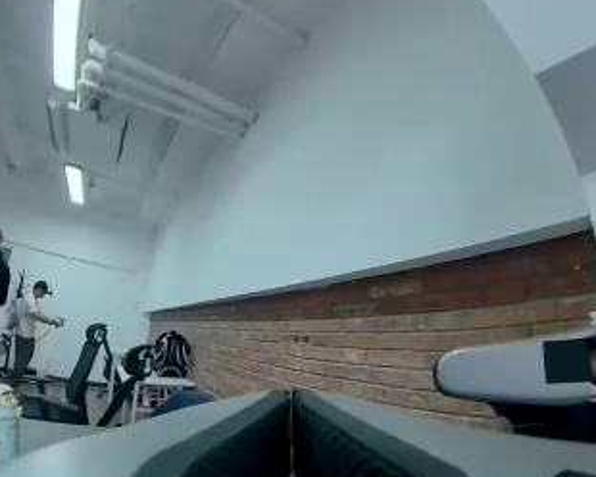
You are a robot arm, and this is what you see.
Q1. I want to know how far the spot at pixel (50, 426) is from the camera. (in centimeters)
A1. The picture puts the spot at pixel (50, 426) at a depth of 77.3 centimetres.

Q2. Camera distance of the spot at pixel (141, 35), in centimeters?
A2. The spot at pixel (141, 35) has a depth from the camera of 195.3 centimetres.

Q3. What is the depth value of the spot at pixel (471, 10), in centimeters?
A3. The camera sees the spot at pixel (471, 10) at a depth of 81.6 centimetres.

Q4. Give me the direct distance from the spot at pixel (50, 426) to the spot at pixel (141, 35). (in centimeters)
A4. The spot at pixel (50, 426) and the spot at pixel (141, 35) sit about 269.9 centimetres from each other.

